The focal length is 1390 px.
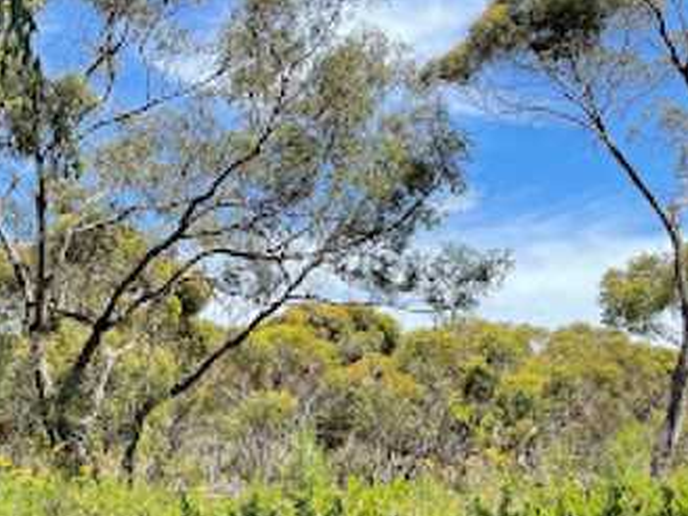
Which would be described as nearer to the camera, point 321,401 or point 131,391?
point 131,391

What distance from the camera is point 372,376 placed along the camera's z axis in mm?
28609

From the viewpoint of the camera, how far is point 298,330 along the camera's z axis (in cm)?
2921

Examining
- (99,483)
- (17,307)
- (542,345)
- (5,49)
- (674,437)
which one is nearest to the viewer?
(5,49)

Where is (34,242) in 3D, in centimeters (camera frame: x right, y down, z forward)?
(-386, -19, 1731)

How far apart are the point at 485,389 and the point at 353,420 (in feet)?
11.4

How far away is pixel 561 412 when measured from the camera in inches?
1061

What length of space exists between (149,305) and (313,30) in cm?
494

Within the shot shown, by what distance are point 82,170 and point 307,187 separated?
332 centimetres

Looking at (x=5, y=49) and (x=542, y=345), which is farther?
(x=542, y=345)

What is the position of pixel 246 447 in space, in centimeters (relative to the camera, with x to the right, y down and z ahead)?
(-141, 275, 2001)

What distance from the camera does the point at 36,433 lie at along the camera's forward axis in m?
17.3

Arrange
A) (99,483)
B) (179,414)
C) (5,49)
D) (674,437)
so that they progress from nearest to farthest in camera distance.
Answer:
(5,49), (99,483), (674,437), (179,414)

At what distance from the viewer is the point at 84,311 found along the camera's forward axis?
19.5m

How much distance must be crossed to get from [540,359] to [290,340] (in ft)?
24.3

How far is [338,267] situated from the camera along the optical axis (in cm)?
1812

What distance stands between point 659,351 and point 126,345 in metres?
18.3

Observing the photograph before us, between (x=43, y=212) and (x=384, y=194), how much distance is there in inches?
172

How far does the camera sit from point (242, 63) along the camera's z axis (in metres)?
17.3

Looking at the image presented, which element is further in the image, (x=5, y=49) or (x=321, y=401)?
(x=321, y=401)

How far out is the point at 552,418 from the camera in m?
25.8

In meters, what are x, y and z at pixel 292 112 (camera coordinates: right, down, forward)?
(-0.64, -1.79, 17.41)

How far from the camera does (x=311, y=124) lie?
1741 cm
